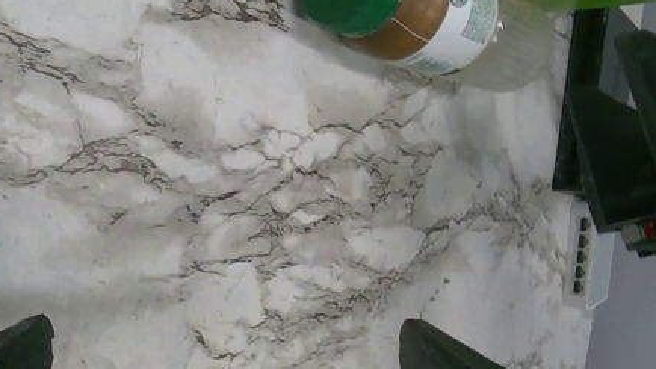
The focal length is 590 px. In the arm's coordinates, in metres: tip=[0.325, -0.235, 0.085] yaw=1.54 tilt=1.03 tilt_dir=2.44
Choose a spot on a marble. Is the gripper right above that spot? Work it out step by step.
Marble: at (56, 102)
Where the gripper would land: (78, 293)
Error right in the image ≈ -0.006 m
Error up in the image ≈ 0.062 m
Image right, in the arm's axes = (cos(yaw), sin(yaw)) = (cos(1.54), sin(1.54)) = (0.031, 1.000)
Image up, in the arm's axes = (-sin(yaw), cos(yaw)) = (-1.000, 0.031)
Move = error right · image right + error up · image up = -0.006 · (0.031, 1.000) + 0.062 · (-1.000, 0.031) = (-0.062, -0.004) m
New position = tip + move = (0.325, -0.235) + (-0.062, -0.004) = (0.263, -0.239) m
Distance to move = √((-0.062)² + (-0.004)²) = 0.062 m
Lined up (within 0.02 m)? 0.062 ≥ 0.02, so no
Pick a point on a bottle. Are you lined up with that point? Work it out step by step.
Bottle: at (402, 0)
Where the gripper would land: (78, 293)
Error right in the image ≈ 0.121 m
Error up in the image ≈ 0.109 m
Image right, in the arm's axes = (cos(yaw), sin(yaw)) = (cos(1.54), sin(1.54)) = (0.031, 1.000)
Image up, in the arm's axes = (-sin(yaw), cos(yaw)) = (-1.000, 0.031)
Move = error right · image right + error up · image up = 0.121 · (0.031, 1.000) + 0.109 · (-1.000, 0.031) = (-0.105, 0.124) m
New position = tip + move = (0.325, -0.235) + (-0.105, 0.124) = (0.220, -0.111) m
Distance to move = √((-0.105)² + 0.124²) = 0.162 m
Lined up (within 0.02 m)? 0.162 ≥ 0.02, so no
